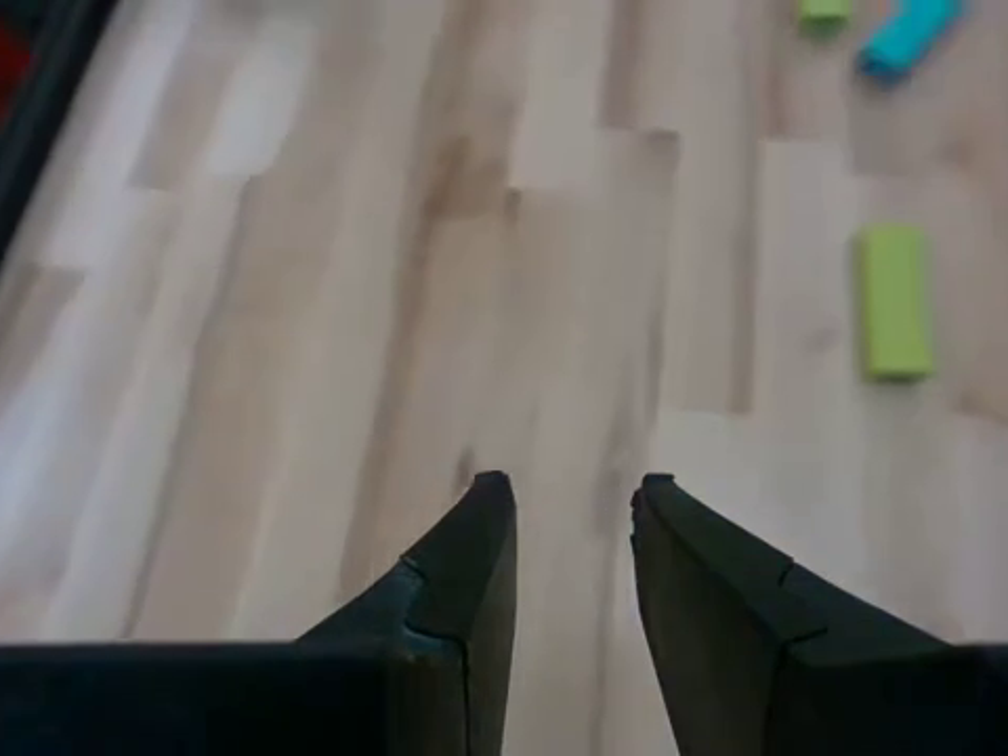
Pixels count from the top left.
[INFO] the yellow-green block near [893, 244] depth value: 32 cm.
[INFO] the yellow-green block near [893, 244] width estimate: 3 cm.
